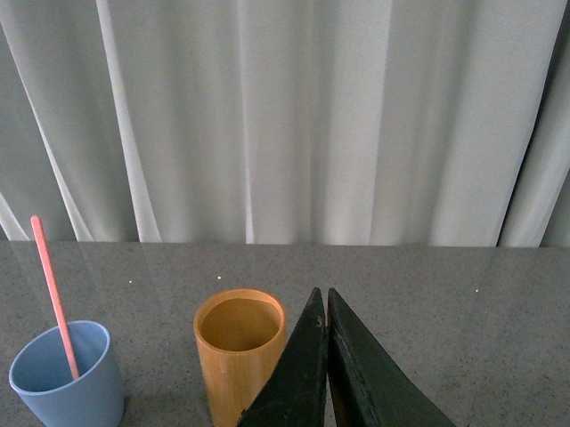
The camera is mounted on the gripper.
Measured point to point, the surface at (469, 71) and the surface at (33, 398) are 62.4 centimeters apart.
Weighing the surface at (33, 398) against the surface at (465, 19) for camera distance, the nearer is the surface at (33, 398).
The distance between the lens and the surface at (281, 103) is 52.4 centimeters.
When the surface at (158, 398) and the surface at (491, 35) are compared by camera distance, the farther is the surface at (491, 35).
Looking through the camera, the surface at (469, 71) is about 50.2 centimeters away.
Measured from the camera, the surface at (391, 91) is 50.0 centimeters away.
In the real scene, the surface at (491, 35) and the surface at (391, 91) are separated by 14.6 centimeters, point to point.
